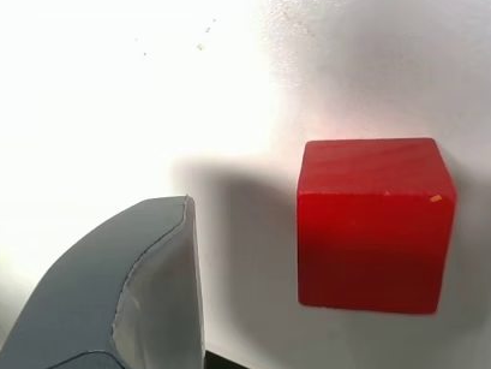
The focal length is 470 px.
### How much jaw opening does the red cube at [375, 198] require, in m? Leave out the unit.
0.039

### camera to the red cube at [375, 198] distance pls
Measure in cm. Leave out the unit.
12.3

